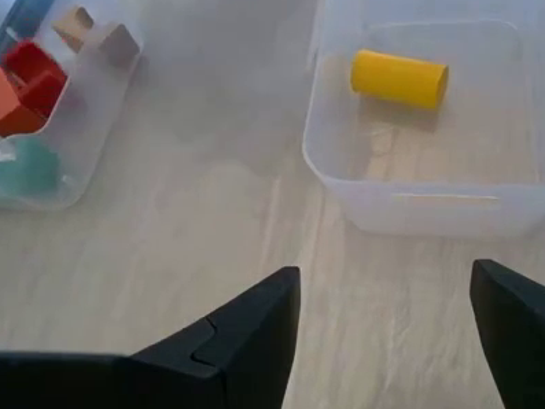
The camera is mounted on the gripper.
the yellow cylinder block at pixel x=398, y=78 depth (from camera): 11 inches
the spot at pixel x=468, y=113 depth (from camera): 11 inches
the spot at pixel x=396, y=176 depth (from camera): 11 inches
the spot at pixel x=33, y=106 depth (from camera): 14 inches
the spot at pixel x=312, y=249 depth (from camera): 11 inches
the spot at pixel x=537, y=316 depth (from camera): 3 inches
